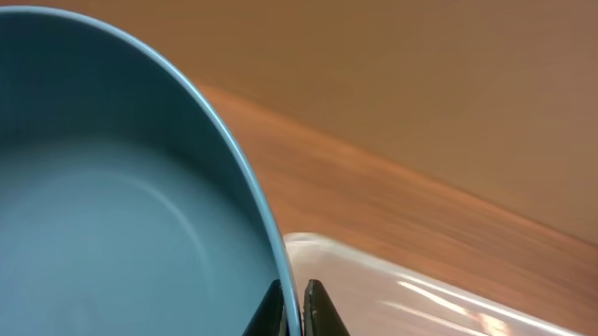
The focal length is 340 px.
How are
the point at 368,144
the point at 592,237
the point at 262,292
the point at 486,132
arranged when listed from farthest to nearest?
the point at 592,237 → the point at 368,144 → the point at 486,132 → the point at 262,292

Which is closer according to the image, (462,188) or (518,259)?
(518,259)

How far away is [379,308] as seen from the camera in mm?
366

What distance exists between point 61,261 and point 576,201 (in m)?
0.628

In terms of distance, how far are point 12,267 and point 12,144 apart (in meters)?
0.046

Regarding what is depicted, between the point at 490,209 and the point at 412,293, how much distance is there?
0.727 feet

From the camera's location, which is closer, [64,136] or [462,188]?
[64,136]

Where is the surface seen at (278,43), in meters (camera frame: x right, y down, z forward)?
(-0.025, -0.149, 0.415)

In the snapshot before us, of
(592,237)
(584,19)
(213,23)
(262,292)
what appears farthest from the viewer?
(592,237)

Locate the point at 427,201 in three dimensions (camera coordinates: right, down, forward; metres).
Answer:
(0.184, 0.048, 0.489)

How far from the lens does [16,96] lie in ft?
0.398

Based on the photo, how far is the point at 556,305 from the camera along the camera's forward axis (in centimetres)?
44.2

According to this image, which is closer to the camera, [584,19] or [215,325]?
[215,325]

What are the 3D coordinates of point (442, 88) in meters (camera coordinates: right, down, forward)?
(0.171, -0.095, 0.410)

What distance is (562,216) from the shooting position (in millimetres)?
531

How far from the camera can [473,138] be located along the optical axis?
1.498ft

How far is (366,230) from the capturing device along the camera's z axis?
1.400 ft

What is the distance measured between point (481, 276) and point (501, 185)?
149mm

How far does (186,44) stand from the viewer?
1.465 feet

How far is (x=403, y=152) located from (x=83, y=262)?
0.445 metres

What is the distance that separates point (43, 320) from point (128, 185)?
0.180 feet

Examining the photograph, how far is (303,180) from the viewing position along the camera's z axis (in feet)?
1.464

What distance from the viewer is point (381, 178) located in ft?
1.609
